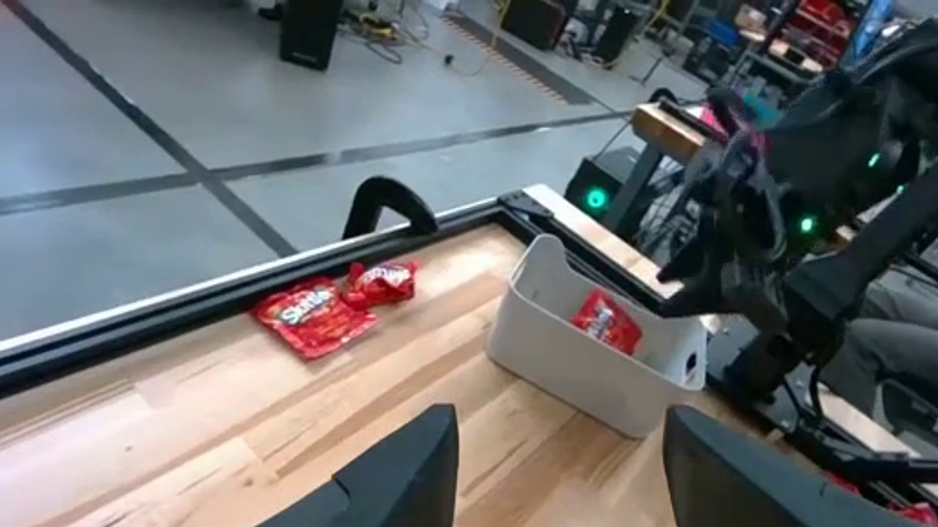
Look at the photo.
Only counting the approach direction, the shiny red candy packet at x=305, y=312 is forward of the fingertip plane by 36.6 centimeters.
The lateral move that lines the hand up with the shiny red candy packet at x=305, y=312 is 18.4 centimeters to the left.
